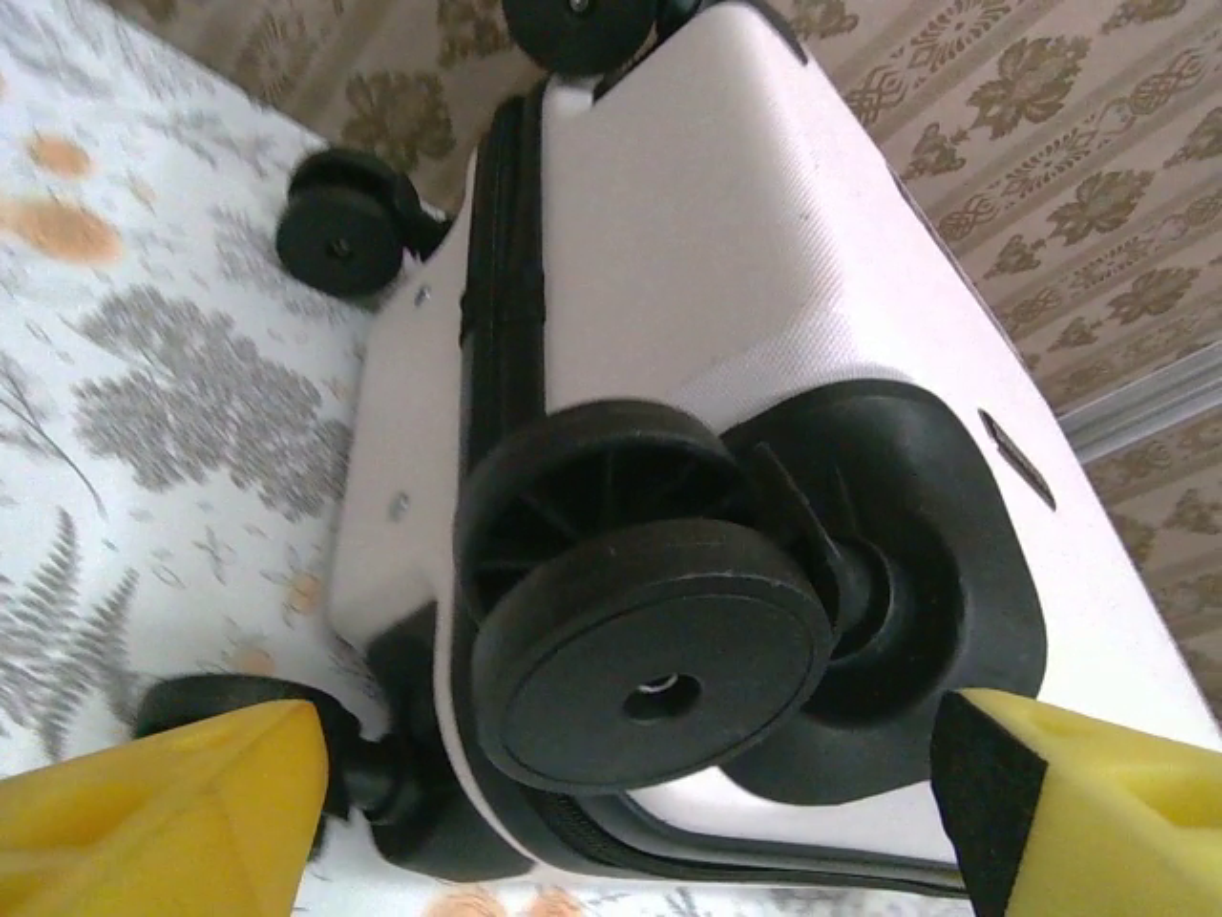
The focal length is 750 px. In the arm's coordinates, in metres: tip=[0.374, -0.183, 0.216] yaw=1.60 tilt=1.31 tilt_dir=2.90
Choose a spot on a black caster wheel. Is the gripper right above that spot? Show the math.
Black caster wheel: pixel (350, 220)
Where the gripper would land: below the picture
Offset right in the picture ≈ -0.033 m
Offset up in the picture ≈ 0.267 m
Picture right, in the arm's axes = (cos(yaw), sin(yaw)) = (cos(1.60), sin(1.60)) = (-0.029, 1.000)
Picture up, in the arm's axes = (-sin(yaw), cos(yaw)) = (-1.000, -0.029)
Move = offset right × picture right + offset up × picture up = -0.033 × (-0.029, 1.000) + 0.267 × (-1.000, -0.029) = (-0.266, -0.041) m
Target = tip + move = (0.374, -0.183) + (-0.266, -0.041) = (0.108, -0.224) m
Distance to move = √((-0.266)² + (-0.041)²) = 0.269 m
Lined up (within 0.02 m)? 0.269 ≥ 0.02, so no
